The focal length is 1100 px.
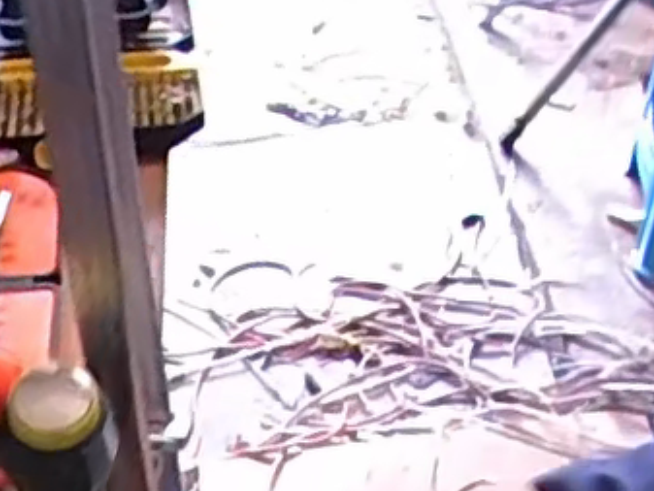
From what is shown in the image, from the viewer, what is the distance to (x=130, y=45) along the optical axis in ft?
2.68

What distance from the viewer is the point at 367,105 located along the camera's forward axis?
2.01 meters

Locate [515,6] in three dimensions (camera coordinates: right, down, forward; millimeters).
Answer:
(355, -452, 2059)

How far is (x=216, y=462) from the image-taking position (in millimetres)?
1378

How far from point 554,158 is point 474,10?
0.49 meters

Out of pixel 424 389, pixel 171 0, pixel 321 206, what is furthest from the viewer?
pixel 321 206

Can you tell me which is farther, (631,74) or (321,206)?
(631,74)

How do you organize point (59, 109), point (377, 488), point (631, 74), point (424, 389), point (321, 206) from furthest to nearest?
point (631, 74)
point (321, 206)
point (424, 389)
point (377, 488)
point (59, 109)

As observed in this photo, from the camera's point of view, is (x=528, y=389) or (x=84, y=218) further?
(x=528, y=389)

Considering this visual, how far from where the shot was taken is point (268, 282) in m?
1.65

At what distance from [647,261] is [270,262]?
0.56m

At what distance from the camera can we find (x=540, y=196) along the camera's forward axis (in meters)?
1.70

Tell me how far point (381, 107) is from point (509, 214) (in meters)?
0.41

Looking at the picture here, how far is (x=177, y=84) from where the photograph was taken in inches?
29.89

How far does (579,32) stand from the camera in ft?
6.76

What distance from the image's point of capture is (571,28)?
2.06 m

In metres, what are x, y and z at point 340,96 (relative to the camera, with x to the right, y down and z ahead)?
(0.026, -0.279, 2.057)

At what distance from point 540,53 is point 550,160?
13.22 inches

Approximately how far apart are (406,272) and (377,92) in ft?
1.69

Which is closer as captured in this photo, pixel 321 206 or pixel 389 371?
pixel 389 371

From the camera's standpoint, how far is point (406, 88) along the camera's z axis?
205.5 centimetres

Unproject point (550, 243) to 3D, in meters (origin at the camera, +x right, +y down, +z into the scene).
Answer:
(0.335, -0.003, 1.634)

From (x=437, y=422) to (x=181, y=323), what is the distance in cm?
39.9
